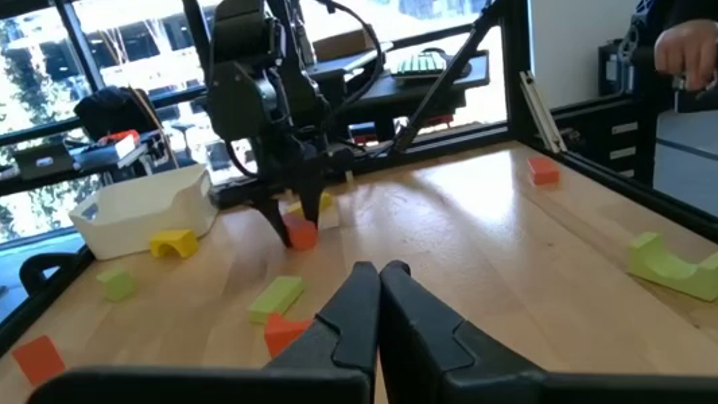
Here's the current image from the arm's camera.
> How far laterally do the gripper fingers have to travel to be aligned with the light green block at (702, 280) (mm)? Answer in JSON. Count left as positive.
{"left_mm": -262}
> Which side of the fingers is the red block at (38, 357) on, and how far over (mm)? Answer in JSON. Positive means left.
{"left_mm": 296}
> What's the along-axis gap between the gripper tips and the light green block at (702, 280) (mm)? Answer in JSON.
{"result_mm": 189}
